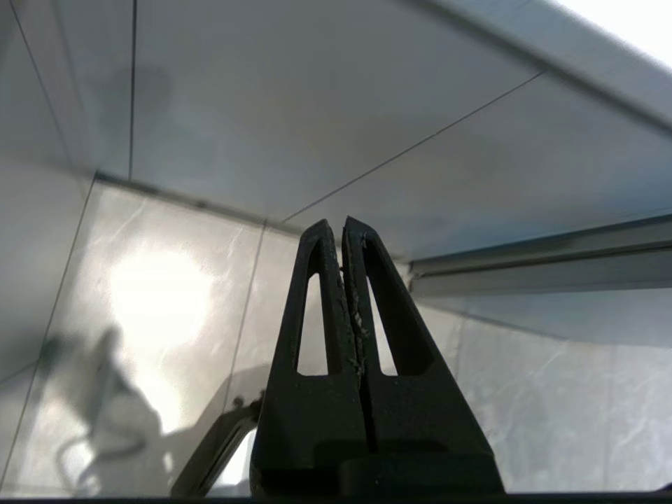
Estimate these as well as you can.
> What's the camera's distance to the spot at pixel (469,374)? Give it in mm. Reply in plain English.
The spot at pixel (469,374) sits 1236 mm from the camera.
> Which of the spot at pixel (243,22) and the spot at pixel (320,108) is at the greater distance from the camera? Reply in plain English.
Comparing how far the spot at pixel (243,22) and the spot at pixel (320,108) are from the camera, the farther is the spot at pixel (320,108).
> Guess how far the spot at pixel (38,213) is from the lens. Give it in mm. Reply in plain English.
The spot at pixel (38,213) has a depth from the camera of 542 mm.
